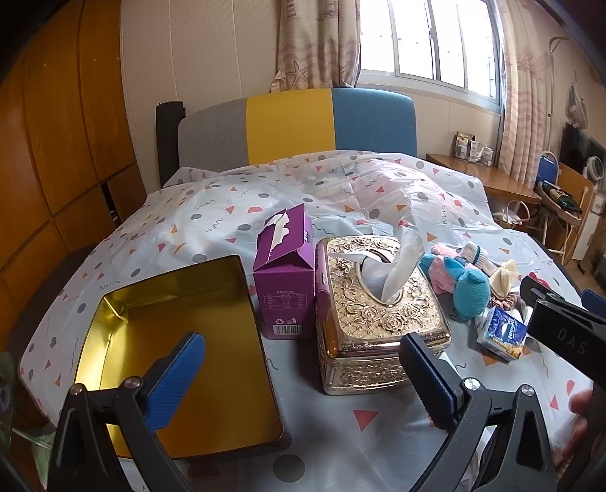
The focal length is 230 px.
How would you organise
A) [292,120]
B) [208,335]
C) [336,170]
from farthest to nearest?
[292,120]
[336,170]
[208,335]

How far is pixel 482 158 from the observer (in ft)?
3.30

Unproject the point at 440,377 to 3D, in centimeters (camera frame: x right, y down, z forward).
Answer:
(5.2, 4.2, 6.7)

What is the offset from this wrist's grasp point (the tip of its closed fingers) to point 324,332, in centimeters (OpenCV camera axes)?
(2.1, 2.5, 6.8)

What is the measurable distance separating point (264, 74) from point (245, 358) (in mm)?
1295

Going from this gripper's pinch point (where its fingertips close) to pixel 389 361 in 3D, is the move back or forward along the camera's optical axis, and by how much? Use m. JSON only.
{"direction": "forward", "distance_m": 0.046}

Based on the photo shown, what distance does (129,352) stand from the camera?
0.884ft

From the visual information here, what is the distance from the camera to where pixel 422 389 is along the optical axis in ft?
0.25

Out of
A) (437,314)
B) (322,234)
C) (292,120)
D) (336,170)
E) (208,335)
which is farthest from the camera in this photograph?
(292,120)

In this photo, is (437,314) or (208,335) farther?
(208,335)

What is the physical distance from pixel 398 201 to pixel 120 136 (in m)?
1.59

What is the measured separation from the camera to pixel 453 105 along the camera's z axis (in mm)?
918

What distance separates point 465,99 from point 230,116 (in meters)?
1.41

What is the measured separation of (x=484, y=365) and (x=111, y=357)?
556 millimetres

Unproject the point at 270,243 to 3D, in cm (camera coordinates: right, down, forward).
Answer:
(-3.1, -2.2, 23.9)

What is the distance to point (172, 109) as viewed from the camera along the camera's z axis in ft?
2.97

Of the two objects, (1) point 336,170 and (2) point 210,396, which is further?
(1) point 336,170

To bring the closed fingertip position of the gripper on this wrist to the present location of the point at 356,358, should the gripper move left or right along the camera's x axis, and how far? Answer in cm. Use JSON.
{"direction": "right", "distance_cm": 4.6}

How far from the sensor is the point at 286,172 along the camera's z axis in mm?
881

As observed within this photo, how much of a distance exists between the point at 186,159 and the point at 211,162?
6.04 inches

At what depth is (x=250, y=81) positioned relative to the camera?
0.93 meters

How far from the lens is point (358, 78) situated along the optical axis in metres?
0.93

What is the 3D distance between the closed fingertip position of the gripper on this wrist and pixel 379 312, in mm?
92

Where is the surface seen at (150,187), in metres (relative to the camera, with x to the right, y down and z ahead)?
(-1.053, -0.535, 1.312)

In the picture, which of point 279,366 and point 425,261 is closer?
point 279,366

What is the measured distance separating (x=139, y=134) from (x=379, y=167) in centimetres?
147.4

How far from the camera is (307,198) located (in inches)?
27.21
